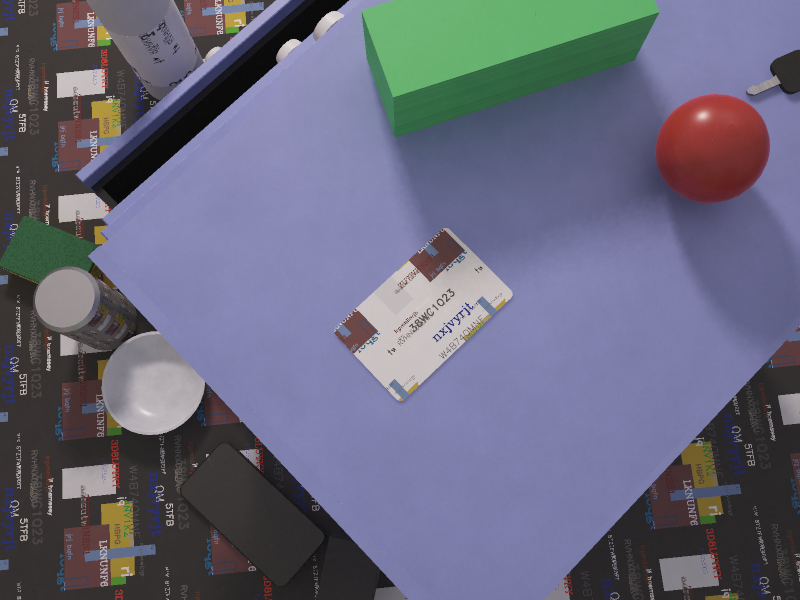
Question: Can you tell whether the phone is broader than 35 millimeters?
Answer: yes

Question: teleop here, will the ball fit between the pads at 90 millimeters open?
Answer: yes

Question: How big is the phone along its longest side? Roughly is fine. Answer in a sentence.
Answer: It's 153 millimeters long.

Question: The phone or the ball: which one is nearer the camera? Answer in a sentence.
Answer: That's the ball.

Question: Could you check which is nearer to the camera, the bowl at (150, 385) or the block at (491, 51)? Answer in a sentence.
Answer: The block is closer.

